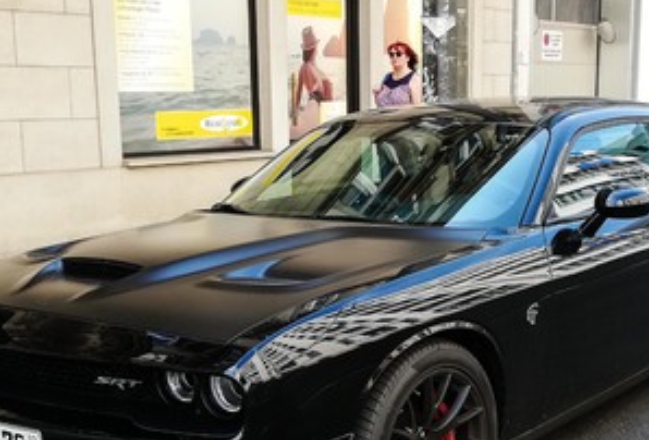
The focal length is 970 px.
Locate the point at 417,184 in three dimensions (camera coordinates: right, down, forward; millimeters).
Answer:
(385, -148, 4024)

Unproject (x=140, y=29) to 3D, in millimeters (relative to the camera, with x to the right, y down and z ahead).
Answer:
(-1743, -1807, 9450)

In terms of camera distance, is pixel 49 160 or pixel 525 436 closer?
pixel 525 436

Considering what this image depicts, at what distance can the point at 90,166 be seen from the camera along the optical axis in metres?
8.82

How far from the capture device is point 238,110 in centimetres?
1046

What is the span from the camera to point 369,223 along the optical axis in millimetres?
3847

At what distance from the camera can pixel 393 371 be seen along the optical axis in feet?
9.89

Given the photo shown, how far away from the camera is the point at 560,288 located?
3703 mm

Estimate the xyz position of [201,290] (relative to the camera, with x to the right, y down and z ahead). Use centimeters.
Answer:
(-38, 22, 306)

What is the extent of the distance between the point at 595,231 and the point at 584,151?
434 millimetres

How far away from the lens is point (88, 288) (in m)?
3.19

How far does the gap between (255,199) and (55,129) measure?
455 centimetres

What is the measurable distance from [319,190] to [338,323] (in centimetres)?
147

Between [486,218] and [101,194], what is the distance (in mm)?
5828

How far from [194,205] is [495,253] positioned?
21.0 ft

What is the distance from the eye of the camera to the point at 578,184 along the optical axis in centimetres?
408

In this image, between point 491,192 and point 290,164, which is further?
point 290,164

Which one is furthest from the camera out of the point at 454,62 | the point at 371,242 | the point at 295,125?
the point at 295,125

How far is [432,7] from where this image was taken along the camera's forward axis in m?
7.25

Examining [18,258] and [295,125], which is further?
[295,125]

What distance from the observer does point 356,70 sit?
11.9 meters

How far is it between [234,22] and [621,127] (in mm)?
6374

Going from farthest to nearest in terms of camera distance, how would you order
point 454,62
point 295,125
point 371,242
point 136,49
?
point 295,125 → point 136,49 → point 454,62 → point 371,242
